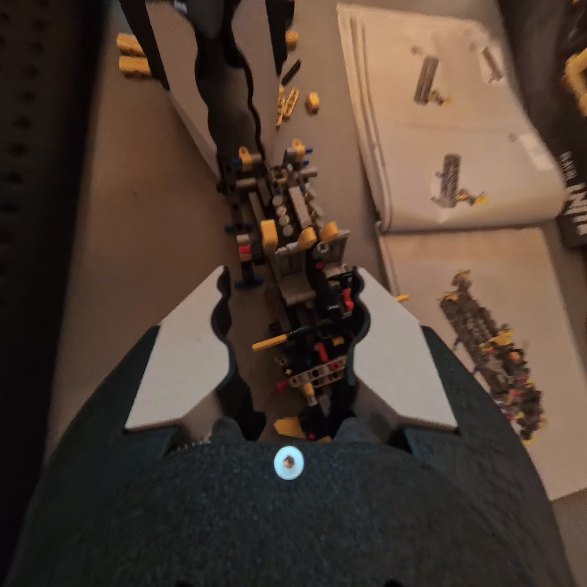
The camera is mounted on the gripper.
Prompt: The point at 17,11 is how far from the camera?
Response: About 18.6 cm.

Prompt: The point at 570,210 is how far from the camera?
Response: About 26.4 cm.

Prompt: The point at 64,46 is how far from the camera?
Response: About 19.1 cm.

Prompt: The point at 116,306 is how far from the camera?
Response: About 18.5 cm.

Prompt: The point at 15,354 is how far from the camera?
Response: About 15.5 cm.

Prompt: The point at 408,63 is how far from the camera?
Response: About 27.5 cm.

